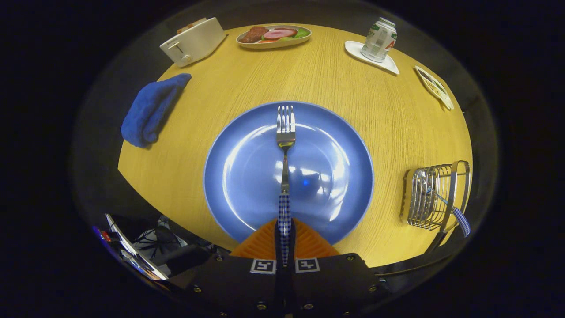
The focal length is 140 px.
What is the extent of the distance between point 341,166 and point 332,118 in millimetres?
69

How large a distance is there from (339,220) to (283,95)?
21.5 centimetres

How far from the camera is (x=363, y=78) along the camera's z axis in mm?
196

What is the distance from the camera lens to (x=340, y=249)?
0.529 feet

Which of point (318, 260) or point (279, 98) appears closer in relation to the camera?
point (318, 260)

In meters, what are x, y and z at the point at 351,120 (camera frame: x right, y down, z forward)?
(0.093, -0.074, 0.186)

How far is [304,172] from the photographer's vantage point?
0.568ft

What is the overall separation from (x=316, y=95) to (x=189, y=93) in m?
0.266

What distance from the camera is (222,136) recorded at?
157 mm

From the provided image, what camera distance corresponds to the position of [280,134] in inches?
6.56

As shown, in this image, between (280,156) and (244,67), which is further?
(244,67)

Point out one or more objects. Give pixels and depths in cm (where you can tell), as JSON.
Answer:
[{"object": "wire cutlery holder", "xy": [430, 196]}, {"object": "blue plate", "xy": [238, 176], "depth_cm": 17.4}, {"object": "fork", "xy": [285, 146], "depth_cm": 16.6}]

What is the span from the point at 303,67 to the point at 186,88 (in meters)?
0.268

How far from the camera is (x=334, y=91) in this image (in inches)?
7.65

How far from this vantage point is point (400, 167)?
16.9 centimetres

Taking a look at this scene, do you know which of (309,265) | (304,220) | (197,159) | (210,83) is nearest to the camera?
(309,265)

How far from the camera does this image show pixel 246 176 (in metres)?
0.175

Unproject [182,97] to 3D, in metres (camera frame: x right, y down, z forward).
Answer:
(-0.233, -0.172, 0.226)
